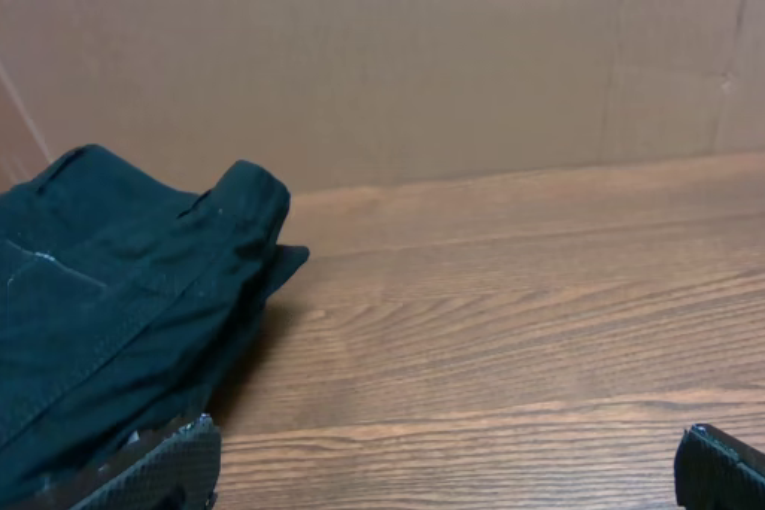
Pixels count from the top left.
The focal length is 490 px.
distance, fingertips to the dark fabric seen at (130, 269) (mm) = 258
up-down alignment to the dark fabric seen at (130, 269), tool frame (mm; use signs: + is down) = 48
